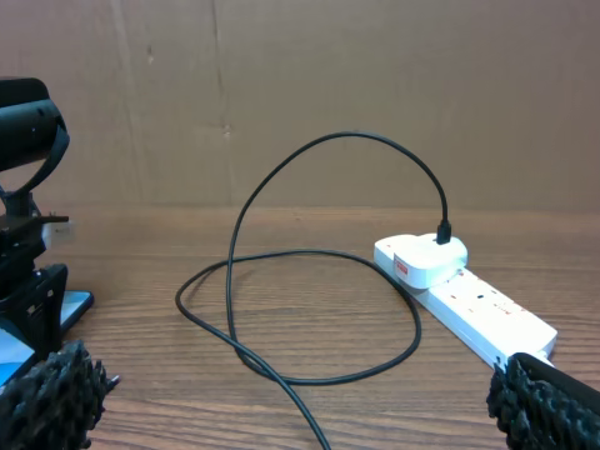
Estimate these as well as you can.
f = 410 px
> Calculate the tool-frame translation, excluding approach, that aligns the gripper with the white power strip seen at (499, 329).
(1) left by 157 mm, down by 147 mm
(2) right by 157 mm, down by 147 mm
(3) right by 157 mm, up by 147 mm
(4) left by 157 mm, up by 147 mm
(2)
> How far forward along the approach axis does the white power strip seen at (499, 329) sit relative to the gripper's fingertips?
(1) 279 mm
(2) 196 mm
(2)
